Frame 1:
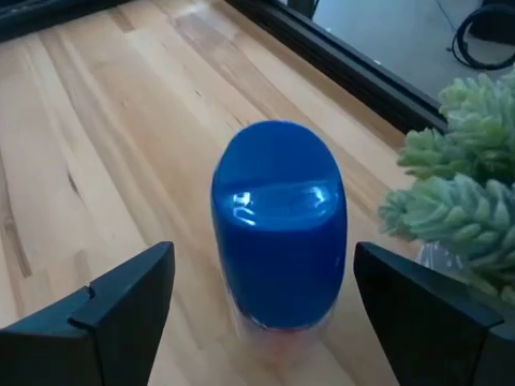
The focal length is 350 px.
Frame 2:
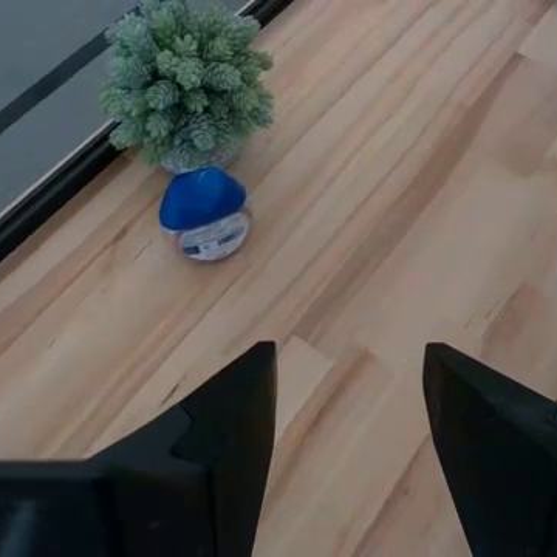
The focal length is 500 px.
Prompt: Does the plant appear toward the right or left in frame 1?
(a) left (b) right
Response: (b)

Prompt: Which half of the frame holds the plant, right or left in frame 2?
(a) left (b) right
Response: (a)

